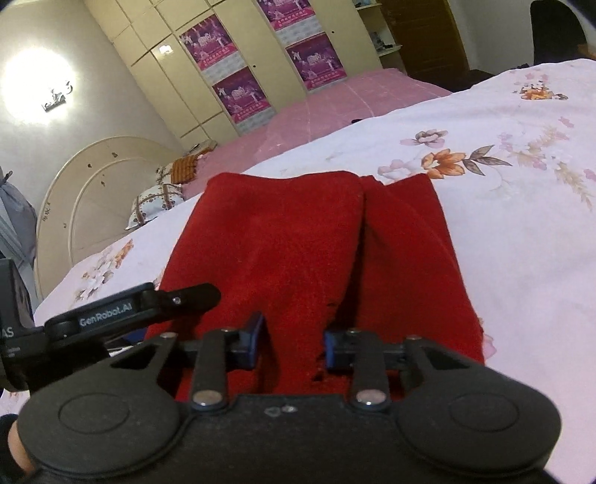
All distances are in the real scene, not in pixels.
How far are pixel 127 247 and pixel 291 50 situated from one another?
2317 millimetres

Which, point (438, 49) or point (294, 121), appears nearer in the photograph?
point (294, 121)

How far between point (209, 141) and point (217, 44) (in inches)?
39.43

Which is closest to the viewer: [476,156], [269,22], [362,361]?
[362,361]

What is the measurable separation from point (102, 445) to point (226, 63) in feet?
8.99

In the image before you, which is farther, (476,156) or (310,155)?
(310,155)

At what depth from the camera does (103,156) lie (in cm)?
153.7

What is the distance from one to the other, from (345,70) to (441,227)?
8.376 feet

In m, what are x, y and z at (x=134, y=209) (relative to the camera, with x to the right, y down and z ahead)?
(-0.943, -0.263, 1.451)

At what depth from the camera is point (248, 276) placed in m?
0.17

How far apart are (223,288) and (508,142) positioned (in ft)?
1.06

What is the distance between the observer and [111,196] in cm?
154.7

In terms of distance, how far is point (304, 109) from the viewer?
156.9 centimetres

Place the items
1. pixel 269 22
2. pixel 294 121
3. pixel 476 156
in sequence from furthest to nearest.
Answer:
1. pixel 269 22
2. pixel 294 121
3. pixel 476 156

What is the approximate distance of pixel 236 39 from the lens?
74.31 inches

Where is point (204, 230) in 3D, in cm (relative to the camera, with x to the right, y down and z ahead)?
(-6.4, -1.6, 19.4)

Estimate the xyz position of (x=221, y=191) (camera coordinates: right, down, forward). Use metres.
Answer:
(-0.060, -0.051, 0.222)

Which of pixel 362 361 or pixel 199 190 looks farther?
pixel 199 190

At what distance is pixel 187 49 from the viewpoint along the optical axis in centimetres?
190.6

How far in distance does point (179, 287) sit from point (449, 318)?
0.16 m

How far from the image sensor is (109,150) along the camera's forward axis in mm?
1597

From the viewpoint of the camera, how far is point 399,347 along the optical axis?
0.09m

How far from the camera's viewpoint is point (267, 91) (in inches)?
88.83
